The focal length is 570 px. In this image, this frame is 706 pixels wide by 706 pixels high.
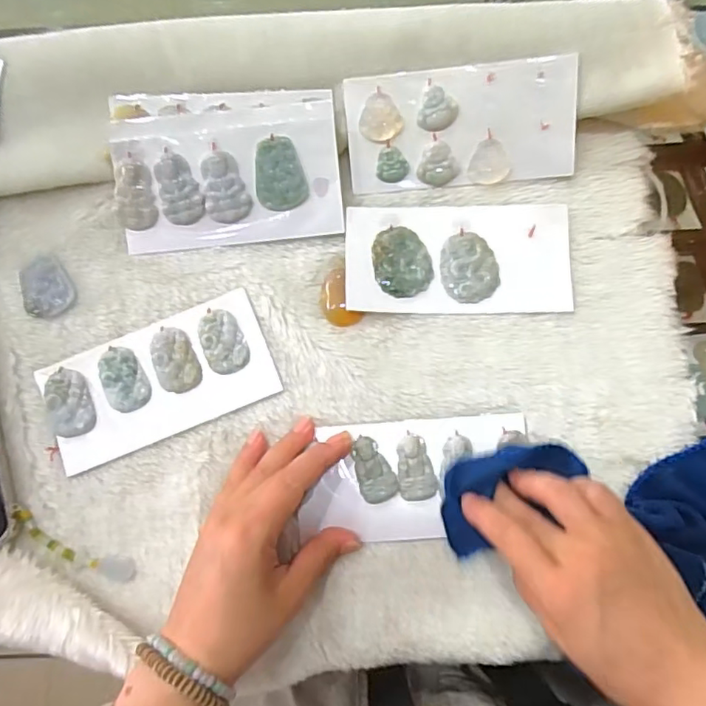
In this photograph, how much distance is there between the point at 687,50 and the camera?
36.4 cm

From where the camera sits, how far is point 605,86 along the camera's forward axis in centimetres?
37.6

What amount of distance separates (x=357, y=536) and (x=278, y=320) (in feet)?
0.51

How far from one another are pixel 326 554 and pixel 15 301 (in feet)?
0.92

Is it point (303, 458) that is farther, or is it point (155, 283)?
point (155, 283)

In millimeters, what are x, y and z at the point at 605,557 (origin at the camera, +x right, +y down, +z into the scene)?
(132, 106, 297)

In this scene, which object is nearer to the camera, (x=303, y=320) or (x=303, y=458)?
(x=303, y=458)

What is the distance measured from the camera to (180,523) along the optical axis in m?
0.38

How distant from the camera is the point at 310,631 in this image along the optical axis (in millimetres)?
364

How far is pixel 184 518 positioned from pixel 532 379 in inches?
9.86

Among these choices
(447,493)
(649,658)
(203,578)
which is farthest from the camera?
(447,493)

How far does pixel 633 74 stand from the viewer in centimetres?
37.0

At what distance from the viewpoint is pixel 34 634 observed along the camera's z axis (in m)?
0.35

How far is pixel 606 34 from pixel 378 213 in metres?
0.18

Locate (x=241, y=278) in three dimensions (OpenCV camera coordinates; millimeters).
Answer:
(-78, -52, 399)

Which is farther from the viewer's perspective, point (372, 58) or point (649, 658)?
point (372, 58)

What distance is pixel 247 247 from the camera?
1.334 feet

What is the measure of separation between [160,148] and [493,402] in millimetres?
286

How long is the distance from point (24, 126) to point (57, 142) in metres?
0.02

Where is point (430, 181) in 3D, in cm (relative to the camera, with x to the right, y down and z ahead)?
(5.5, -12.2, 40.4)

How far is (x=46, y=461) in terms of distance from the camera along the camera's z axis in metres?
0.38

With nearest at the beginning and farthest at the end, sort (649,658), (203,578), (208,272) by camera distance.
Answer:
(649,658) < (203,578) < (208,272)

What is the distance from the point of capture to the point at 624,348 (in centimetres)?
38.7
